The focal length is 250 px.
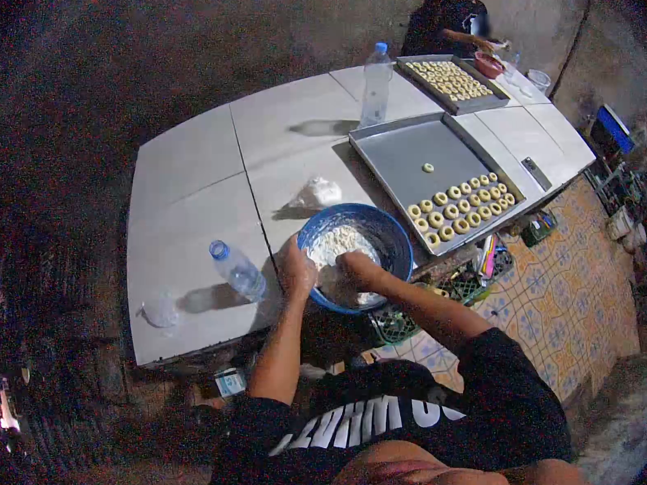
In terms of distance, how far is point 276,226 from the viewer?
68.0 cm

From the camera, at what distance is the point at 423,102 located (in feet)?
2.854

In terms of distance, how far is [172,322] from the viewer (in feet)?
1.827

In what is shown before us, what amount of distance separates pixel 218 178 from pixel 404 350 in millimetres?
1258

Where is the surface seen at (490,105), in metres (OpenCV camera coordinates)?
(0.825, -0.690, 0.907)

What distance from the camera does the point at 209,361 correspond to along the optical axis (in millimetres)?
461

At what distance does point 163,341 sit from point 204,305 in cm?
16.6

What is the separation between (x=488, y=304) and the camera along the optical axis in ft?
4.535

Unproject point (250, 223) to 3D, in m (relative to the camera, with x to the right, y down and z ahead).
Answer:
(-0.203, -0.054, 0.681)

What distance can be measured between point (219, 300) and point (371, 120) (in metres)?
0.721

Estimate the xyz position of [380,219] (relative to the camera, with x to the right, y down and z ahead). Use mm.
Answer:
(148, -60, 638)

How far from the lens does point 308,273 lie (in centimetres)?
49.2

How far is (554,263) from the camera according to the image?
1.463 m

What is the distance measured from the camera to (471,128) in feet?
2.656

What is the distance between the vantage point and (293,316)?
0.448m
